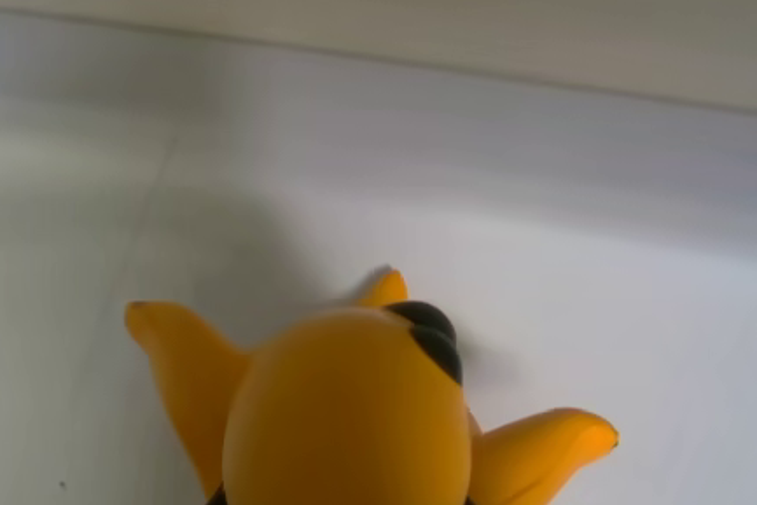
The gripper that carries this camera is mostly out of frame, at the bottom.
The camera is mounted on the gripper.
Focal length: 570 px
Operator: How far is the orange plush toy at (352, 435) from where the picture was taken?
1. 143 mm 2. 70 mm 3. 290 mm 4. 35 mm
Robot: 2.
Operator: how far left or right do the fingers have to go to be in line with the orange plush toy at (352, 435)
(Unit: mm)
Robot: right 7 mm
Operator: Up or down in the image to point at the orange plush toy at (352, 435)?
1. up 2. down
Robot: 1.
